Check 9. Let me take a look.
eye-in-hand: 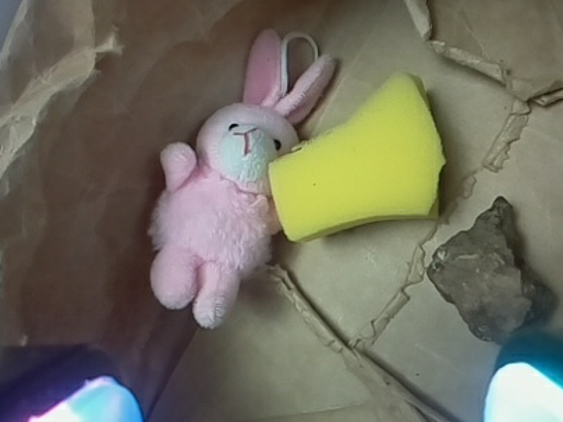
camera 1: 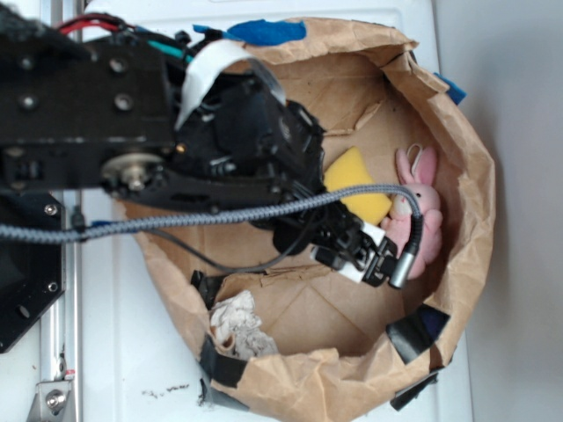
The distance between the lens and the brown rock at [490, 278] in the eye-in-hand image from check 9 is 11.9 centimetres.
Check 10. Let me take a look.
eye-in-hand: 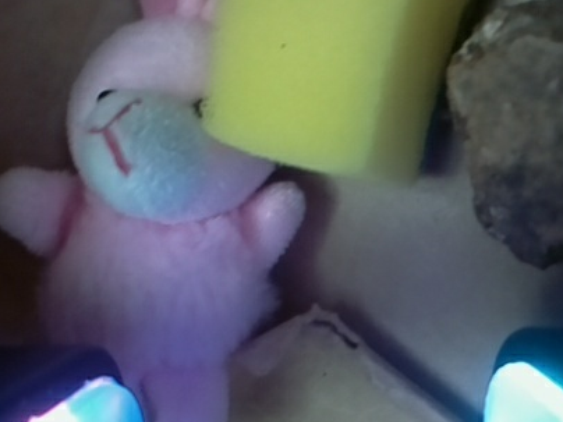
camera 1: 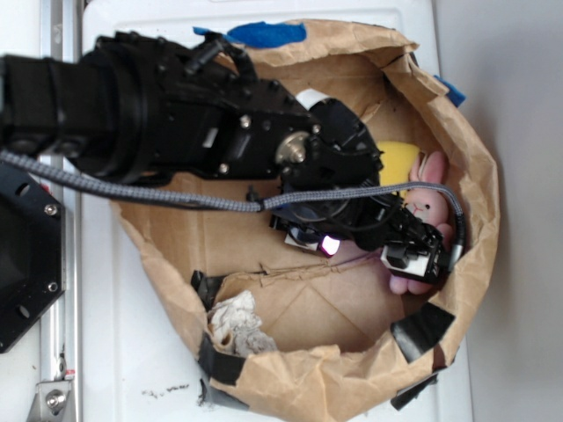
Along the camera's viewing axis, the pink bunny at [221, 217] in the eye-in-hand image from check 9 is 15.1 centimetres out.
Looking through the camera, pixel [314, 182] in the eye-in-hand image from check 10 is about 8.9 centimetres away.
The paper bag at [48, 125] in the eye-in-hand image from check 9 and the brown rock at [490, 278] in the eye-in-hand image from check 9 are 12.1 centimetres apart.
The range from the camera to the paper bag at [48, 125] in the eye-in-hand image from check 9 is 11.6 centimetres.
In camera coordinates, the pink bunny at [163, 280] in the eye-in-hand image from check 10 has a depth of 7.8 centimetres.
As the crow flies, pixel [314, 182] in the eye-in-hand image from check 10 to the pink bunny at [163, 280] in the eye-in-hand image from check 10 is 3.3 centimetres.
